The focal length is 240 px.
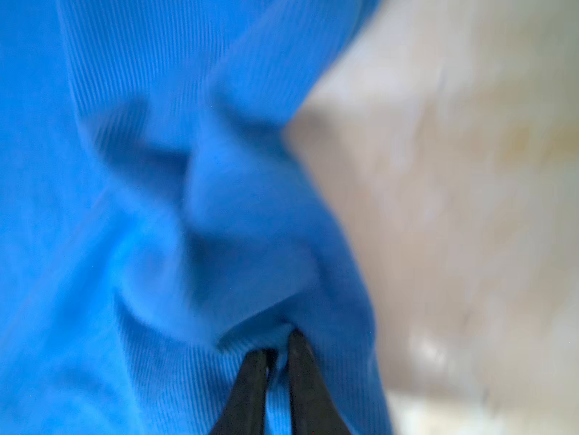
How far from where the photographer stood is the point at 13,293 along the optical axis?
0.380ft

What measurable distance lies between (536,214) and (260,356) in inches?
3.75

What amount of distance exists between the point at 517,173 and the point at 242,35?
9.5 centimetres

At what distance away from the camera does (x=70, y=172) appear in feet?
0.32

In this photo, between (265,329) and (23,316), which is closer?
(265,329)

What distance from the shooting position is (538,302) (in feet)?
0.27

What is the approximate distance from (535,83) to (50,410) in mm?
235

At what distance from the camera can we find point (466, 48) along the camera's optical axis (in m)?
0.08

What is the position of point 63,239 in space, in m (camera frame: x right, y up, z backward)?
(-0.099, -0.009, -0.101)

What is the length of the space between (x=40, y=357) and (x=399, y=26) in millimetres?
197

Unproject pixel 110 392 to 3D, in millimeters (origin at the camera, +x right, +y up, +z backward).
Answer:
(-83, -75, -109)

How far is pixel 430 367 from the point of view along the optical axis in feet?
0.30

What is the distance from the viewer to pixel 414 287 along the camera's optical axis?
88 mm

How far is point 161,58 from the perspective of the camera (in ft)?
0.27

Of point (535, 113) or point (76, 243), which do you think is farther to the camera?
point (76, 243)

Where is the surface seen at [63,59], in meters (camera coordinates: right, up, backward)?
(-0.088, 0.057, -0.089)

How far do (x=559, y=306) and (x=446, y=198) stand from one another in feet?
0.15

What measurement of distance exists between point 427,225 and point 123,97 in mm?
115

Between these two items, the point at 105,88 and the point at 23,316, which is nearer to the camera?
the point at 105,88

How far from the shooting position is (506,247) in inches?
3.20

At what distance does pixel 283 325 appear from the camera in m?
0.08
